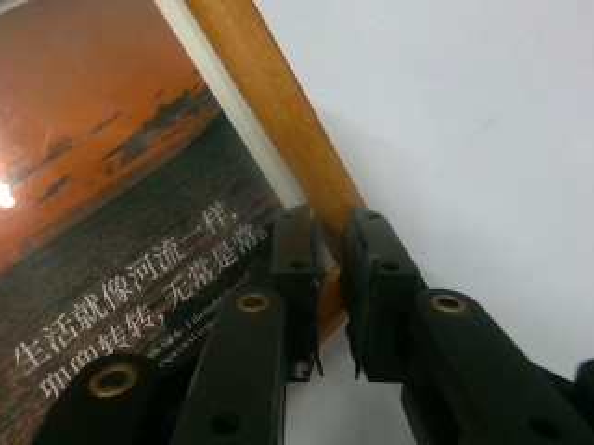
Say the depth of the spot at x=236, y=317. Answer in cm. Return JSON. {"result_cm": 6.3}
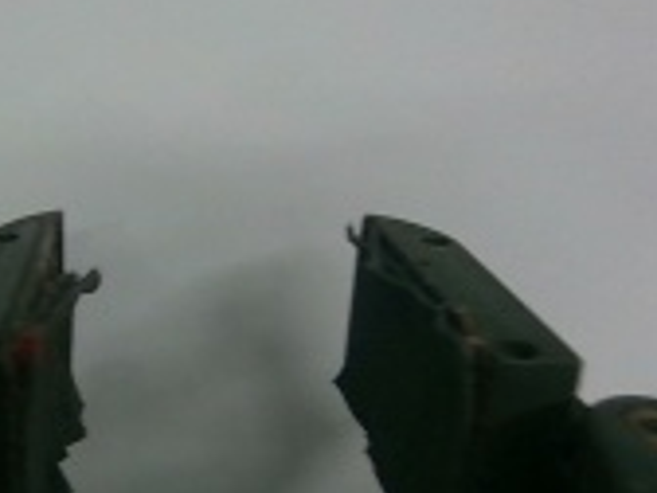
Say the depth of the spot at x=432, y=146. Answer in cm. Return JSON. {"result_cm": 14.6}
